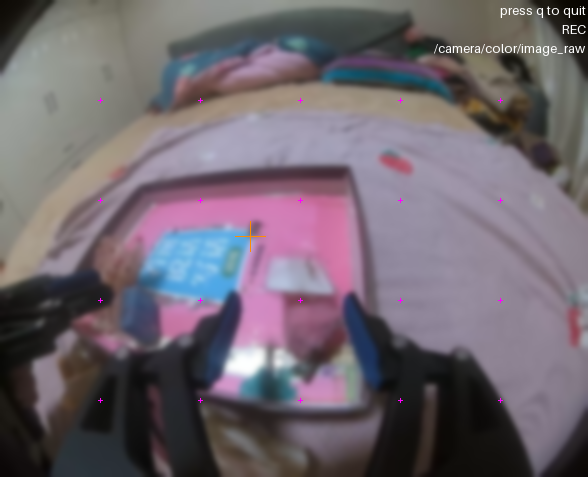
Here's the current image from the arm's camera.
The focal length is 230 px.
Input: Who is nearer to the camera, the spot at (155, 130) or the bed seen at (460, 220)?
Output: The bed seen at (460, 220) is nearer the lens.
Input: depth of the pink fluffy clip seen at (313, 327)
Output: Somewhere near 12.4 centimetres.
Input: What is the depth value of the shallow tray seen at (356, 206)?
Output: Around 20.0 centimetres.
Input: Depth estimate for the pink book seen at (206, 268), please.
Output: It's roughly 20.0 centimetres from the lens.
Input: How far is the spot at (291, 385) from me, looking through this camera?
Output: That's 12.6 centimetres.
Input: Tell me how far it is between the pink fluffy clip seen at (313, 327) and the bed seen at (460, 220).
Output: I get 20.1 centimetres.
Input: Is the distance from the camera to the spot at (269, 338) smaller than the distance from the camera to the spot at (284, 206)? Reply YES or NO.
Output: YES.
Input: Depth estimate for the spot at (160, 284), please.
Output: 19.2 centimetres, roughly.
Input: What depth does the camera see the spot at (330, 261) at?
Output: Depth: 19.4 centimetres.
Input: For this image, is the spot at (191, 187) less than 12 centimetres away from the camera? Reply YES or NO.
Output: NO.
